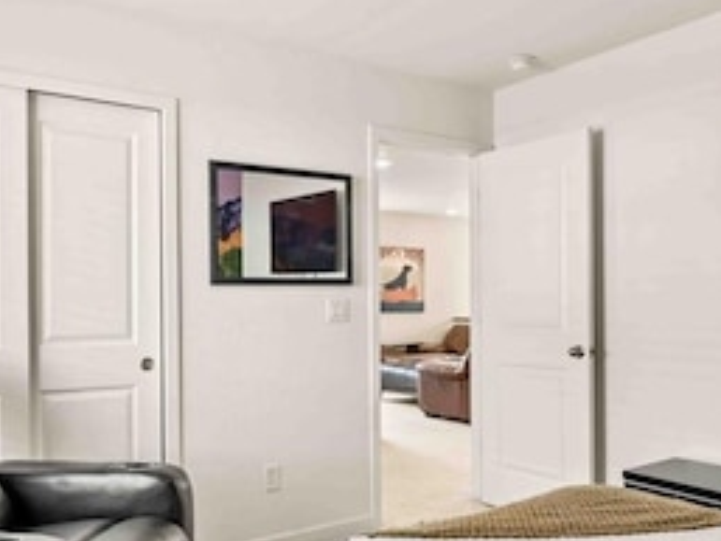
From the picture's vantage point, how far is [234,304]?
11.6 feet

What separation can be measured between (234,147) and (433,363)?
186 inches

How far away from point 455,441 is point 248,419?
323 cm

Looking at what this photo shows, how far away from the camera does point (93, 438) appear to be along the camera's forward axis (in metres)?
3.13

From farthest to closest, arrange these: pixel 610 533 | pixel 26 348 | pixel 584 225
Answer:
pixel 584 225
pixel 26 348
pixel 610 533

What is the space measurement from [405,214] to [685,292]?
694cm

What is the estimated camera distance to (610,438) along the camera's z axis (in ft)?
12.1

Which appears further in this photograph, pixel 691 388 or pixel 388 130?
pixel 388 130

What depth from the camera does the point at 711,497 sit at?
2.83 m

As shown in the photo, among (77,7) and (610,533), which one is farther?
(77,7)

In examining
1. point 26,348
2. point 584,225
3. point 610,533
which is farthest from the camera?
point 584,225

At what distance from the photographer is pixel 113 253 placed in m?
3.25

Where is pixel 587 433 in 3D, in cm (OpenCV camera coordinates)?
(107, 78, 367)

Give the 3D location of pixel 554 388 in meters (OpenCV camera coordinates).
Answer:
(0.96, 0.59, 3.88)

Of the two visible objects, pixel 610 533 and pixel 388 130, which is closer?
pixel 610 533

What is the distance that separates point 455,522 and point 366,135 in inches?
97.4

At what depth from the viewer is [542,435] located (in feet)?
12.9

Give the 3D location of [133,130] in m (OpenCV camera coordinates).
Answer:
(-0.96, -0.58, 3.33)

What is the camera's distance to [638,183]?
3641 millimetres

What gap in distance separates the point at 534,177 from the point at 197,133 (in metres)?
1.69

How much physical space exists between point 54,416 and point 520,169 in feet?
8.28

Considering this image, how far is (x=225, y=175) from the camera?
11.5ft

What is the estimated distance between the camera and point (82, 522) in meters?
2.40
